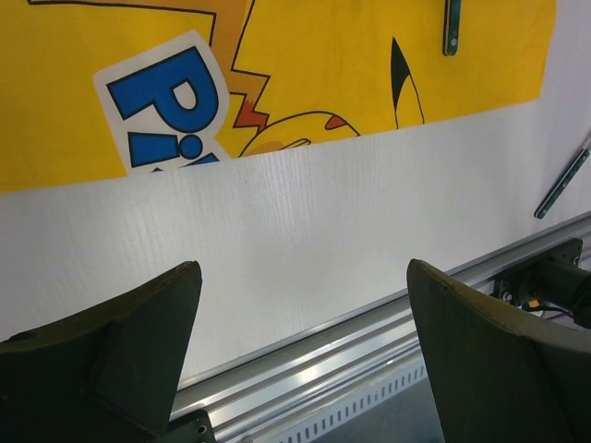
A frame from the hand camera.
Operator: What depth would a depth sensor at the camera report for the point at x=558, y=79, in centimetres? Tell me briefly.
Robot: Maybe 43.0 centimeters.
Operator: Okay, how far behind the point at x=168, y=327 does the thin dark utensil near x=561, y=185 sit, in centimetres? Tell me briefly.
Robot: Looks like 38.2 centimeters.
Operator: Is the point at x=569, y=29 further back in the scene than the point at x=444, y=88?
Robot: Yes.
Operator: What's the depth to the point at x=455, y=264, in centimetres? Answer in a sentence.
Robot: It's about 45.5 centimeters away.
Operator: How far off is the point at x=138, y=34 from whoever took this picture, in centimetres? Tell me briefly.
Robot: Roughly 22.2 centimeters.
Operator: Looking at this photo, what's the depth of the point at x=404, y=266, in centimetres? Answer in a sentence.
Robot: It's 40.9 centimeters away.
